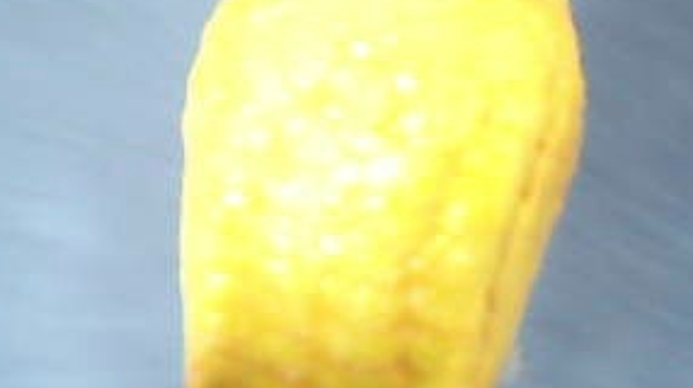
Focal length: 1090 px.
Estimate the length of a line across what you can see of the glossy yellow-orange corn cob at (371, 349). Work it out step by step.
Actual size ~ 3.4 cm
Edge pixels: (188, 347), (507, 351)
Apparent size = sqrt((507 - 188)**2 + (351 - 347)**2) = 319 px
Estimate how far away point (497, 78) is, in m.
0.10
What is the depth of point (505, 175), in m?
0.11
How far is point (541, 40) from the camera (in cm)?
10.6
